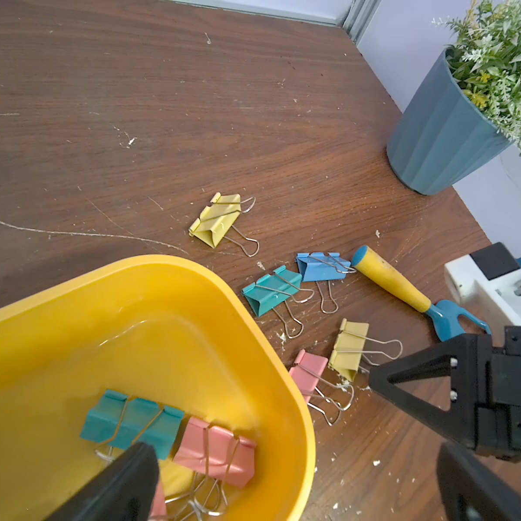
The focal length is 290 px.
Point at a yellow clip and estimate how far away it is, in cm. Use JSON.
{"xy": [219, 215], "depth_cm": 26.0}
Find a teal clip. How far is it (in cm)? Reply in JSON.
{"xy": [276, 286], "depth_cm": 26.2}
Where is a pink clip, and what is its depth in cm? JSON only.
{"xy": [230, 451], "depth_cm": 19.7}
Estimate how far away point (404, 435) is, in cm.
27.2
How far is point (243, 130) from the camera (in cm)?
33.8
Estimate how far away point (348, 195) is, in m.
0.371
